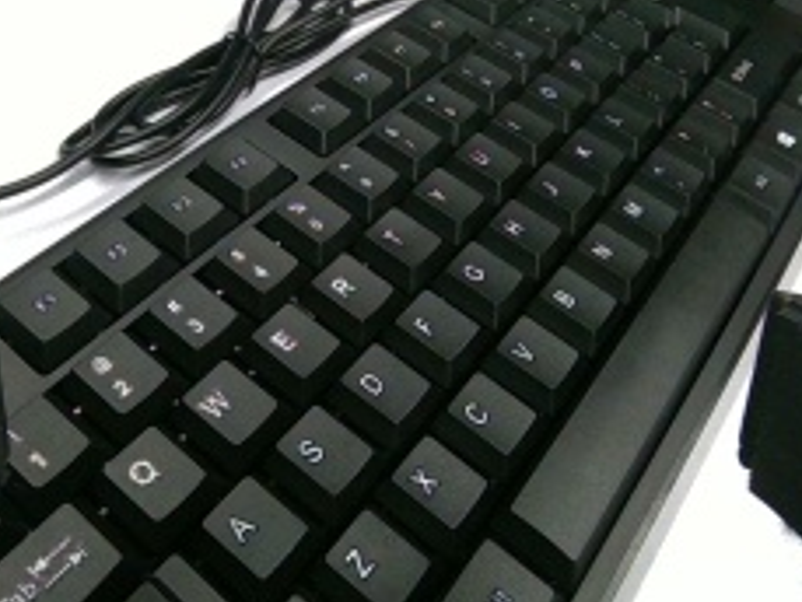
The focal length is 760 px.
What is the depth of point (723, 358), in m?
0.169
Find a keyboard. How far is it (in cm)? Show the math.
Pixel: (369, 351)
Endpoints: (172, 168), (693, 440)
Apparent size = √((693 − 172)² + (440 − 168)²) = 588 px
True size ≈ 13.0 cm
Distance from the camera = focal length × true size / apparent size = 760 × 13.0 / 588 = 16.8 cm
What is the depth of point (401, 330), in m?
0.159
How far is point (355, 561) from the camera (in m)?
0.128
